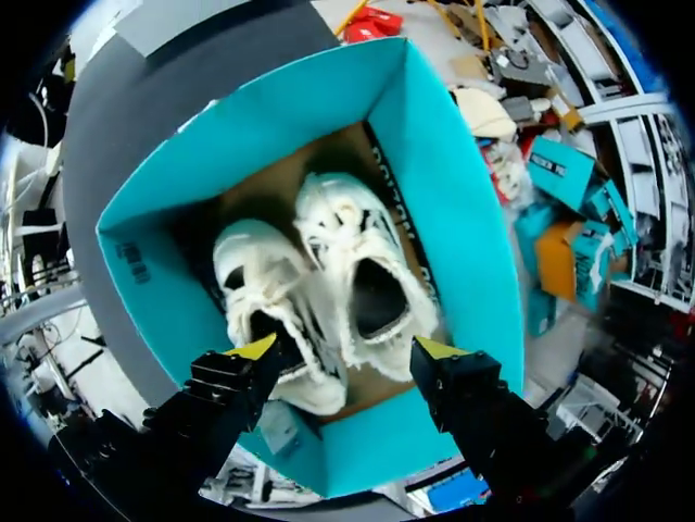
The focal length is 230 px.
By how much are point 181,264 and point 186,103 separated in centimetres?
24.3

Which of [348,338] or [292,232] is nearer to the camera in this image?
[348,338]

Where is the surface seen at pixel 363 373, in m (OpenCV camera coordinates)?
(0.023, 0.169, 0.307)

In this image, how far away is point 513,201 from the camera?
3.231 feet

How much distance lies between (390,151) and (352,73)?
0.335 feet

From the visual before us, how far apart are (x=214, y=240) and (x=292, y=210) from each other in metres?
0.109

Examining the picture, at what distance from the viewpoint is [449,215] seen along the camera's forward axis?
187 millimetres

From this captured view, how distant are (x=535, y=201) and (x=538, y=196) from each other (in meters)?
0.036

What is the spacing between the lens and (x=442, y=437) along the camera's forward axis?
0.678ft

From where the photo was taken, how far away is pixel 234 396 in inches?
2.31

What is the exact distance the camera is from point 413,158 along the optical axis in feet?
0.628

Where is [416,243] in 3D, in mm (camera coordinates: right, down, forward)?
(81, -18, 263)

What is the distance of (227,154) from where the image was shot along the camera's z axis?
0.550ft

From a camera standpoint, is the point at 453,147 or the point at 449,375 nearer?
the point at 449,375

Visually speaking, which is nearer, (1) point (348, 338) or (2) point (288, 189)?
(1) point (348, 338)

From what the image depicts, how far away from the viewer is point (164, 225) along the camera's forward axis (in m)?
0.208

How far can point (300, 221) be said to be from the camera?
0.224 metres
